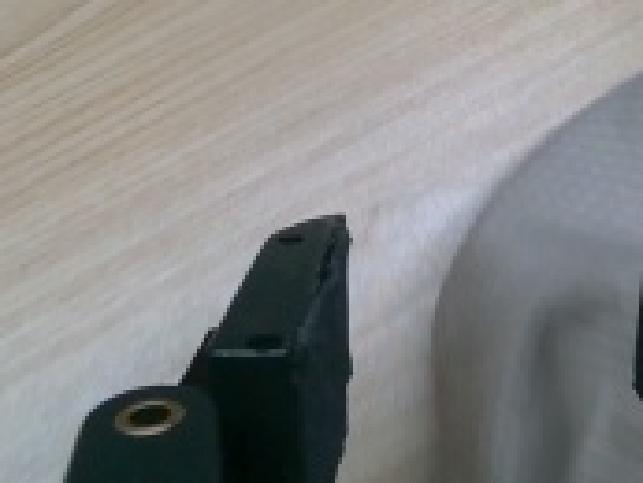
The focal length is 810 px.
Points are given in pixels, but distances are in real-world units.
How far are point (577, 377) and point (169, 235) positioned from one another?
3.18 inches

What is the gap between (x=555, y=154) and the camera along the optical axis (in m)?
0.16

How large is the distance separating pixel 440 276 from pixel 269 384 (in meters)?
0.08

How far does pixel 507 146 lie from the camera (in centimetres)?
16.7

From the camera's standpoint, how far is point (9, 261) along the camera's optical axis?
0.516ft

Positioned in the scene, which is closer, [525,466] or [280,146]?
[525,466]

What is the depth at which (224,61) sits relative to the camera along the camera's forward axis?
0.583 feet

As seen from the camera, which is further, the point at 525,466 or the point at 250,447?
the point at 525,466

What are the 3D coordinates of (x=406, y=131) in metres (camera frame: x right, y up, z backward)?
(0.018, 0.023, -0.169)

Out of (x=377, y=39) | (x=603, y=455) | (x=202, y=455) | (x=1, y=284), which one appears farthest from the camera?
(x=377, y=39)

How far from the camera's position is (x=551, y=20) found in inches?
7.16

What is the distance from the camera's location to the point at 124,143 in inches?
6.65

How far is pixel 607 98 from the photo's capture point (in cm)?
17.0

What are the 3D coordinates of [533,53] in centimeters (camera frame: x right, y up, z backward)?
(4.8, 4.2, -17.8)

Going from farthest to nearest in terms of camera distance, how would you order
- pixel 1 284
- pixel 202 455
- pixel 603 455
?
pixel 1 284 > pixel 603 455 > pixel 202 455

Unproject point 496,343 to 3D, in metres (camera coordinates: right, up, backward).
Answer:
(0.032, -0.019, -0.144)

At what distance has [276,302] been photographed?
83mm

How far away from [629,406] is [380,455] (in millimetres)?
43

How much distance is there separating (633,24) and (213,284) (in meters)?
0.11

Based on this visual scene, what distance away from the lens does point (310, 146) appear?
16.8 cm

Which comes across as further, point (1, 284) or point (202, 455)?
point (1, 284)

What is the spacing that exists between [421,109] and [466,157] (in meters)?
0.01

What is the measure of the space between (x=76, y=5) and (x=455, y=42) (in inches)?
3.34
